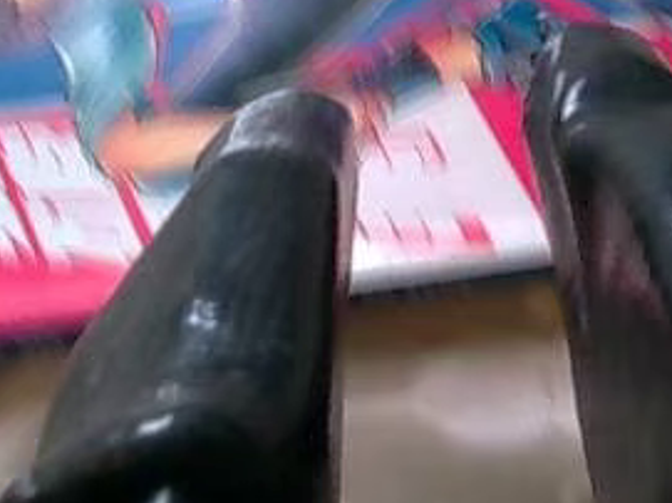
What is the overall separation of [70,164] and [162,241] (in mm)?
168

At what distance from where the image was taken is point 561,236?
9.5 centimetres

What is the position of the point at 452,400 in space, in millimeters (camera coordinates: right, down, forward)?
(24, 30, 201)

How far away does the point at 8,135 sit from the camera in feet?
0.793

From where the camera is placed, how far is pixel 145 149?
9.13 inches

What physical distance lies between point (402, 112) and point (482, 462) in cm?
7.7

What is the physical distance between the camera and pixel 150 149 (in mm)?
232

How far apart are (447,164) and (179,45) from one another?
7.2 centimetres

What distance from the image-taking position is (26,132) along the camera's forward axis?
0.241m

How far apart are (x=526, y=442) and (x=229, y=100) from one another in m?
0.101

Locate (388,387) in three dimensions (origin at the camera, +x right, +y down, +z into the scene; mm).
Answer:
(11, 28, 205)

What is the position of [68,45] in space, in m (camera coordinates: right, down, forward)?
(-0.065, -0.050, 0.245)

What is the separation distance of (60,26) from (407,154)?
3.73 inches

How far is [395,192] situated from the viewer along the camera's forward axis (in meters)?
0.214

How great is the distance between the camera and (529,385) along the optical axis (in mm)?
198

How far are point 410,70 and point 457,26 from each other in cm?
1.5

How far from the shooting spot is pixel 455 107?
0.217 m

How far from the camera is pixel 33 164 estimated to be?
0.238m
